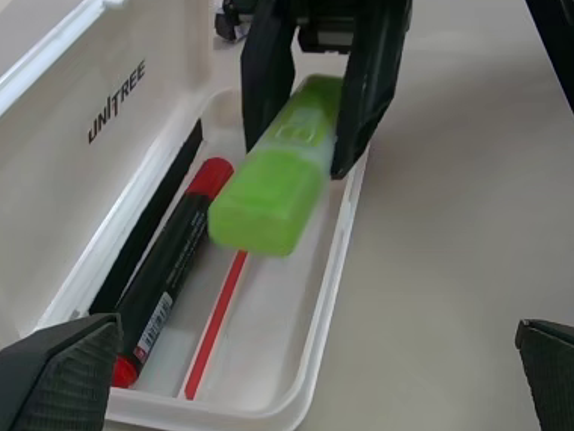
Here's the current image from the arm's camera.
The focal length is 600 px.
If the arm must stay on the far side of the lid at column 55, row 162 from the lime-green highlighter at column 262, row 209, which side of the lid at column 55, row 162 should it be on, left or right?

left

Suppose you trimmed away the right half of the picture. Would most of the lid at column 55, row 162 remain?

yes

